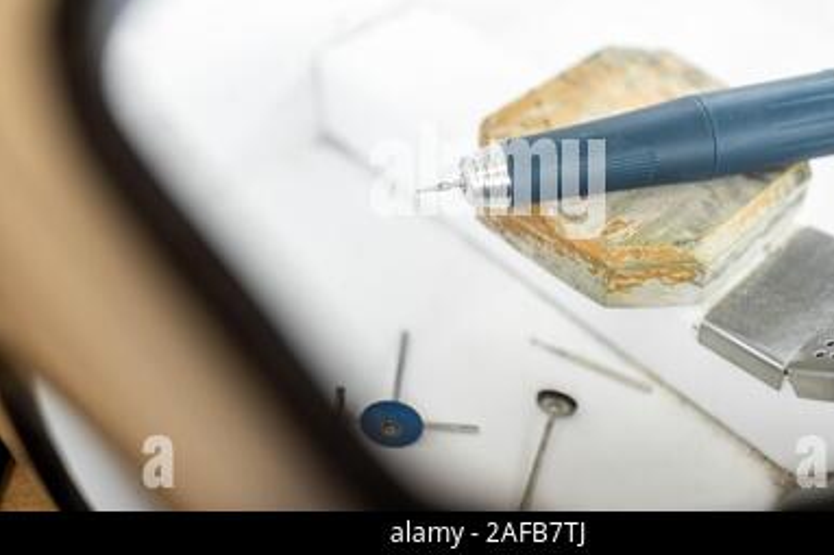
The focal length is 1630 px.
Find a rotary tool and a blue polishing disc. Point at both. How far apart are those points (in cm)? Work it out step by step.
Rotary tool: pixel (713, 133), depth ≈ 51.1 cm
Blue polishing disc: pixel (390, 423), depth ≈ 50.4 cm
Offset across the image ≈ 13.5 cm
Depth offset = 51.1 - 50.4 = 0.7 cm
Total distance = sqrt(offset across the image^2 + depth offset^2) = sqrt(13.5^2 + 0.7^2) = 13.5 cm
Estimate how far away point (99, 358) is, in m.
0.508
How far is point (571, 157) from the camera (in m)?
0.503
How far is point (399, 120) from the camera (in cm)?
58.0
